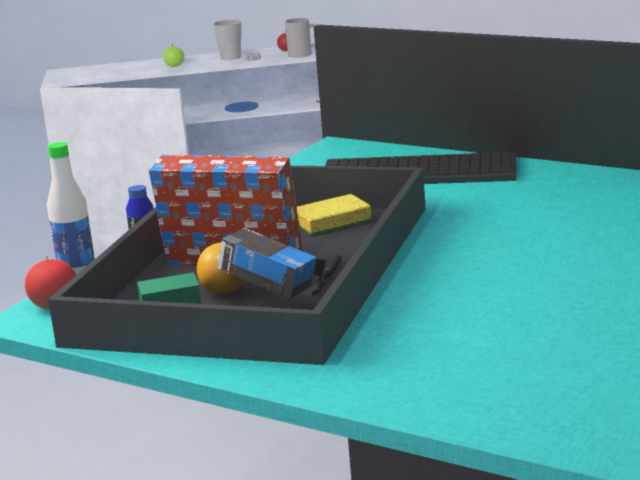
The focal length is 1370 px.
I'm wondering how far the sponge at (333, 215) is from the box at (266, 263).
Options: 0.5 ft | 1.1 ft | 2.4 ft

1.1 ft

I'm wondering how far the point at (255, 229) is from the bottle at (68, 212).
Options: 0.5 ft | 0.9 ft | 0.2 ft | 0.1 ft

0.9 ft

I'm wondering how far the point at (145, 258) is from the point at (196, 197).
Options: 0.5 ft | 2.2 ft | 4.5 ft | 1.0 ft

0.5 ft

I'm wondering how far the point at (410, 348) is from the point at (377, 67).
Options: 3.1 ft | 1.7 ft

3.1 ft

